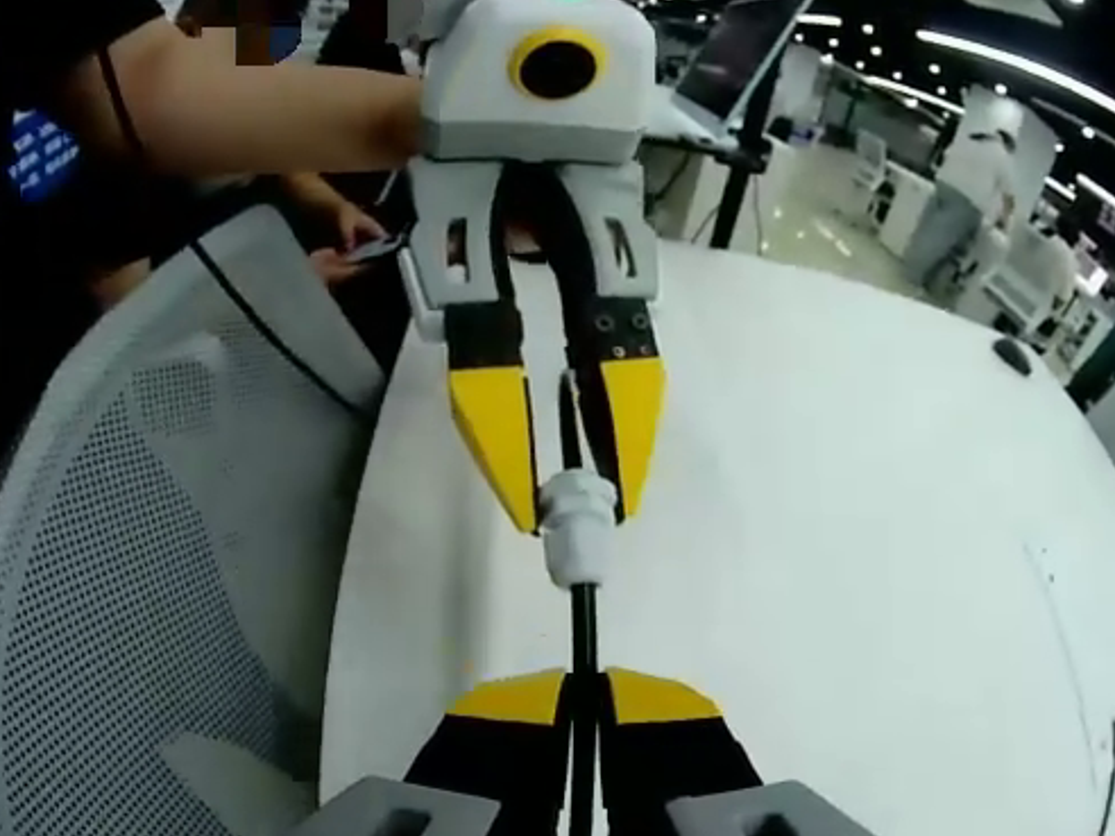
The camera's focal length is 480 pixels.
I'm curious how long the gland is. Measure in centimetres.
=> Maybe 3.0 cm.
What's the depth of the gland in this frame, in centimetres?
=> It's 12.5 cm away.
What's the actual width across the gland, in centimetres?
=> It measures about 2.0 cm.
